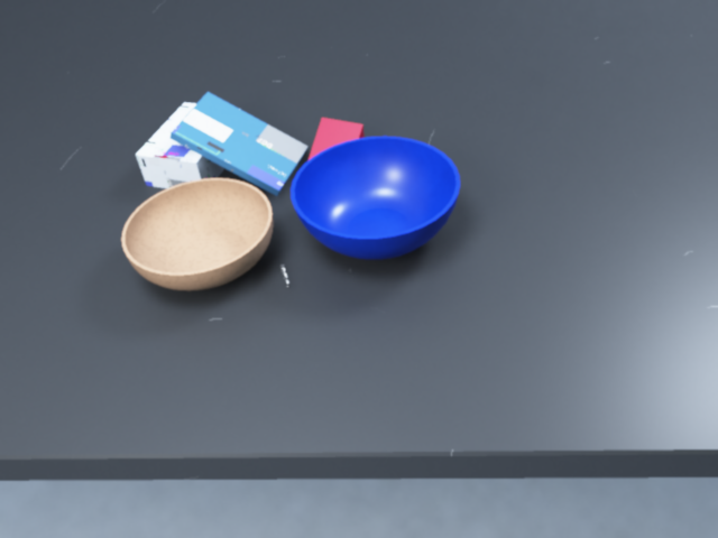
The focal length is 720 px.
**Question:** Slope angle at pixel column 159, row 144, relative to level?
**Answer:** 0°.

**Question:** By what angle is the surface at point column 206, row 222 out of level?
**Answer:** 33°.

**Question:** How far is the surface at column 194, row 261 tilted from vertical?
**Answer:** 90°.

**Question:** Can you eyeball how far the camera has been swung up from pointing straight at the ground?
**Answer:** 47°.

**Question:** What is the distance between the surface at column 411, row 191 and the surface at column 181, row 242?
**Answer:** 0.197m.

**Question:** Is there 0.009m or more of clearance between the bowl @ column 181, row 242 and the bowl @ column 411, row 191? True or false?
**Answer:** True.

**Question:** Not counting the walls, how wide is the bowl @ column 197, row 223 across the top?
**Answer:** 0.112m.

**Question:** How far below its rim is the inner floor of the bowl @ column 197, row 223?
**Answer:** 0.034m.

